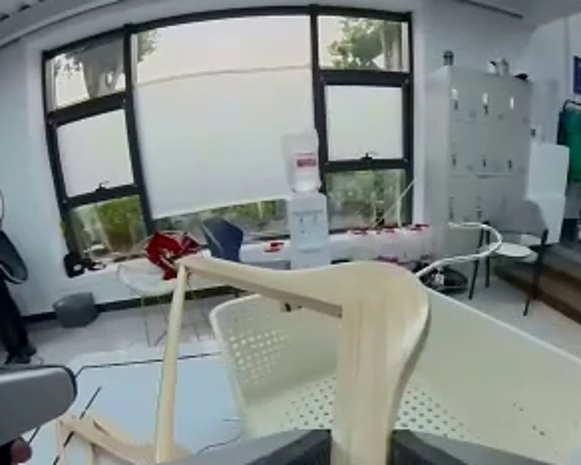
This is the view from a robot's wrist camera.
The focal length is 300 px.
(1) From the camera, how far is point (148,332)?
A) 0.56 m B) 1.14 m C) 2.34 m
Solution: C)
(2) In this picture, how far from the camera is point (484,46)?
A) 4.97 m B) 2.39 m C) 10.32 m
Solution: B)
(3) In this picture, how far from the camera is point (343,30)?
A) 2.67 m B) 4.63 m
Solution: A)
(4) Relative to the camera, is point (178,104) farther off than point (528,392)?
A) No B) Yes
Solution: B)
(5) Depth of point (164,203) from the viewer?
A) 2.98 m B) 1.74 m C) 1.02 m
Solution: A)
(6) Give me the depth of point (327,126).
A) 2.88 m B) 1.89 m
Solution: A)
